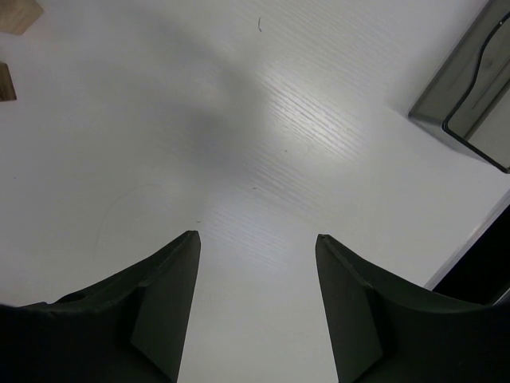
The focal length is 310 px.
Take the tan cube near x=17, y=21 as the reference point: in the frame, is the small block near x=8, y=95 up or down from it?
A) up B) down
B
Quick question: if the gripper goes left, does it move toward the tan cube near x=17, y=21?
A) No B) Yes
B
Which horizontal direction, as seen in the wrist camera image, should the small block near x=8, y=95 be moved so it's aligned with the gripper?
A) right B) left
A
